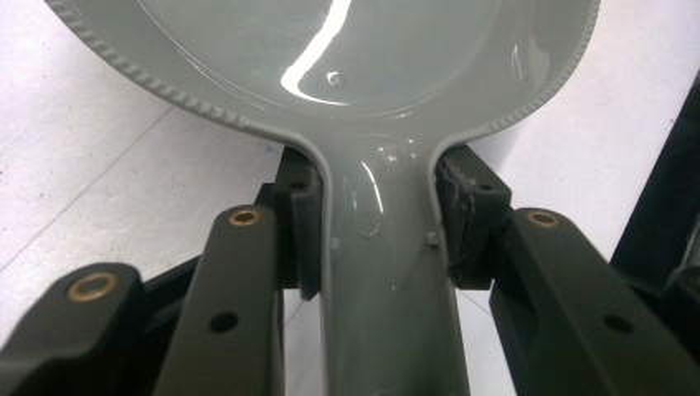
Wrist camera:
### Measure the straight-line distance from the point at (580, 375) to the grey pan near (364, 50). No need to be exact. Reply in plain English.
The real-world distance between the point at (580, 375) and the grey pan near (364, 50) is approximately 11 centimeters.

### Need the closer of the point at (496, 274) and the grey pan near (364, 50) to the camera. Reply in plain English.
Weighing the point at (496, 274) against the grey pan near (364, 50) for camera distance, the nearer is the point at (496, 274).

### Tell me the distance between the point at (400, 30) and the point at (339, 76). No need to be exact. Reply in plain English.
Between the point at (400, 30) and the point at (339, 76), the distance is 3 centimeters.

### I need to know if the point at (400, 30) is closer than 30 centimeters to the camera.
Yes.

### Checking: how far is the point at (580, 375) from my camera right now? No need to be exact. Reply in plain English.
The estimated depth of the point at (580, 375) from the camera is 5 centimeters.

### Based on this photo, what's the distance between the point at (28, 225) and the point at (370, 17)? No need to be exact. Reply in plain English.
Measured in 3D, the distance from the point at (28, 225) to the point at (370, 17) is 14 centimeters.

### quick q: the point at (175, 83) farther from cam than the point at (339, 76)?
No.

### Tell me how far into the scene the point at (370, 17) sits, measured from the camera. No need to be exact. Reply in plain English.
Looking through the camera, the point at (370, 17) is about 12 centimeters away.

